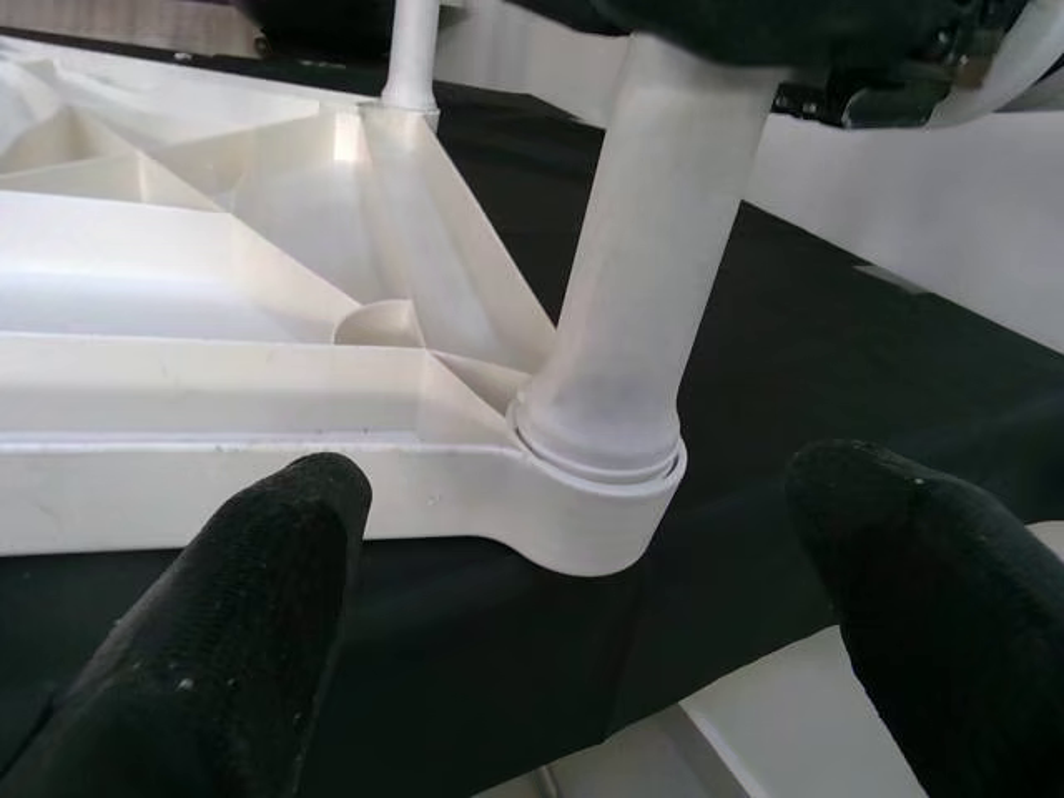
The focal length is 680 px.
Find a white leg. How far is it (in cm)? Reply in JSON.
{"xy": [596, 414], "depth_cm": 18.6}
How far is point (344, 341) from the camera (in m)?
0.245
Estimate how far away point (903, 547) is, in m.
0.076
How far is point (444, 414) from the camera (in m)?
0.216
